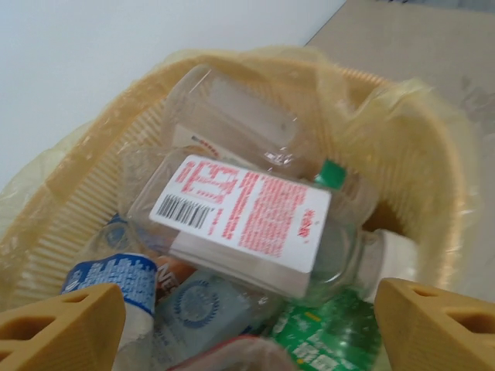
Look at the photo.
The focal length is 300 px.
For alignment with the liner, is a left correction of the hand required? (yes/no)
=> no
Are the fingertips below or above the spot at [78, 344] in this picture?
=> above
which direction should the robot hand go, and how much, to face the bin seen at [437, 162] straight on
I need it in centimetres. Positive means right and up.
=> +8.3, +2.3
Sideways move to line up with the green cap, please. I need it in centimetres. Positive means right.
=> +6.0
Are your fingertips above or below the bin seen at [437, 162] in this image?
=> below
